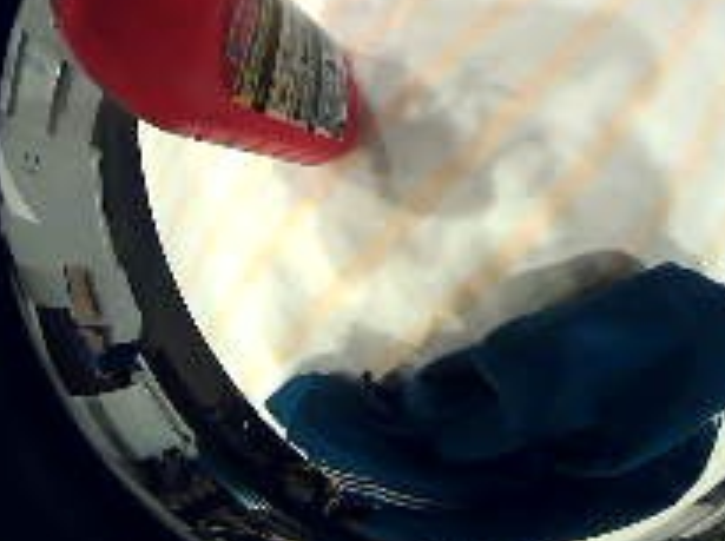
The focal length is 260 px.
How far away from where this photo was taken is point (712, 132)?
6.1 cm

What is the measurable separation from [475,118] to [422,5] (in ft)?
0.377

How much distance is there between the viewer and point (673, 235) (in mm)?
102

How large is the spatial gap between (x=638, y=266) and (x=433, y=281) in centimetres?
14.3

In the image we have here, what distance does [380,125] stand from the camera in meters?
0.176

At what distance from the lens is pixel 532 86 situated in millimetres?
121

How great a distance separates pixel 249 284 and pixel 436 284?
0.568 feet

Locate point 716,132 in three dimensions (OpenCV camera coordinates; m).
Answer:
(0.253, -0.070, 0.059)

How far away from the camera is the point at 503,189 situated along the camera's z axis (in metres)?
0.148

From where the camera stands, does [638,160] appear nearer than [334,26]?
Yes

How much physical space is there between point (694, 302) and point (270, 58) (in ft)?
0.744

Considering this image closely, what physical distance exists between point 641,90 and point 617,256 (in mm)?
127

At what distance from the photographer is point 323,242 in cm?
21.5

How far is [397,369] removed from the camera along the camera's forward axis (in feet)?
0.699

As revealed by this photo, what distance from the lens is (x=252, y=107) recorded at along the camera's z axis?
4.22 inches

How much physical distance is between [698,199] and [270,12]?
299 mm

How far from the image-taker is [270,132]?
12.6 centimetres

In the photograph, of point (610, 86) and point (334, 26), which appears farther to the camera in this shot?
point (334, 26)

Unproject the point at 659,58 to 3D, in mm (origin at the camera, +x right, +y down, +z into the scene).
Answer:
(209, -137, 65)

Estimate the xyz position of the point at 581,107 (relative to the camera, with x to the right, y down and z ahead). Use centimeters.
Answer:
(13.9, -9.8, 10.9)

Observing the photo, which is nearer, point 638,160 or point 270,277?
point 638,160
